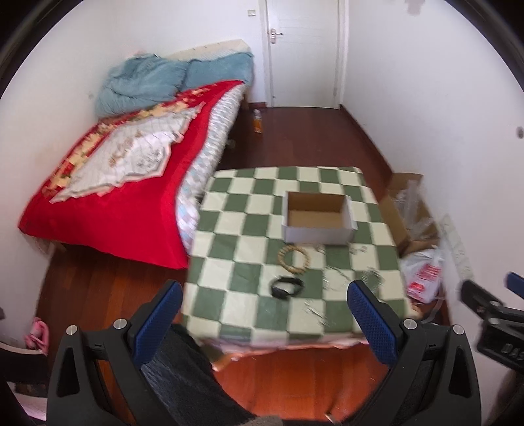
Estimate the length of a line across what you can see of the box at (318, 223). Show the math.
True size ≈ 14.3 cm
Endpoints: (318, 245), (320, 192)
Size in pixels = √((320 − 318)² + (245 − 192)²) = 53 px
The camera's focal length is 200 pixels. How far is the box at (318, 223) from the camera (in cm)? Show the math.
Depth = focal length × true size ÷ size in pixels = 200 × 14.3 ÷ 53 = 54.0 cm
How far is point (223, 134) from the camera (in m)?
0.97
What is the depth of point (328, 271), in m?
0.46
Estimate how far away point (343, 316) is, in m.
0.39
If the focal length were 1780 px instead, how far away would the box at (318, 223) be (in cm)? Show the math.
Depth = focal length × true size ÷ size in pixels = 1780 × 14.3 ÷ 53 = 480.3 cm
